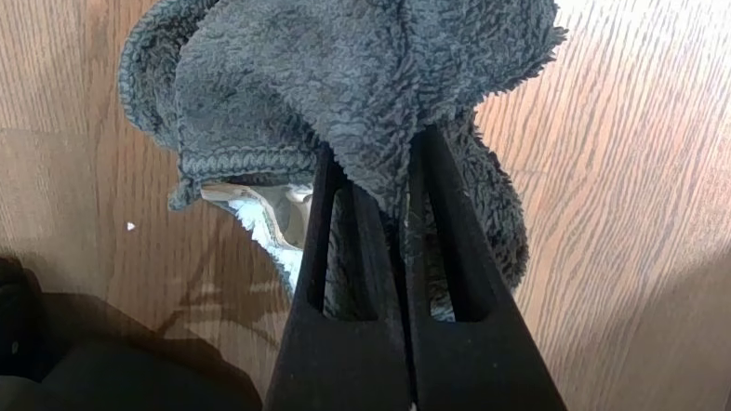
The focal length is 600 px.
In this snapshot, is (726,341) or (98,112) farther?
(726,341)

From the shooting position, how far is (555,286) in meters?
0.57

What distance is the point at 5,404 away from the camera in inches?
14.00

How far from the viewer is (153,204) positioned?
1.674 ft

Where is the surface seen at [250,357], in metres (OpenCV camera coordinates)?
(-0.115, 0.147, 0.596)

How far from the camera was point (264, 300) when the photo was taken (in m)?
0.56

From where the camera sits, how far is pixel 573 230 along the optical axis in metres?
0.54

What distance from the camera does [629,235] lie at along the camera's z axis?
54.8 centimetres

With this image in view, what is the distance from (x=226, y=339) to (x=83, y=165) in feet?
0.70

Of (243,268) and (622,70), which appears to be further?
(243,268)

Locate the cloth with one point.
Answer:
(352, 6)

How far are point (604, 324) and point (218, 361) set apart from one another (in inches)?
14.80

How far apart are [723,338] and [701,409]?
0.10 meters

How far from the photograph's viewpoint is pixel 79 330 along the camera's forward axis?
22.51 inches

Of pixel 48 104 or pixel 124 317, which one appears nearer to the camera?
pixel 48 104

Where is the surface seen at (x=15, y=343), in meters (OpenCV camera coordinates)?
(-0.294, 0.115, 0.492)

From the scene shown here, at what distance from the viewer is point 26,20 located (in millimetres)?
430

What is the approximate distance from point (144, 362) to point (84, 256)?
11.1 cm
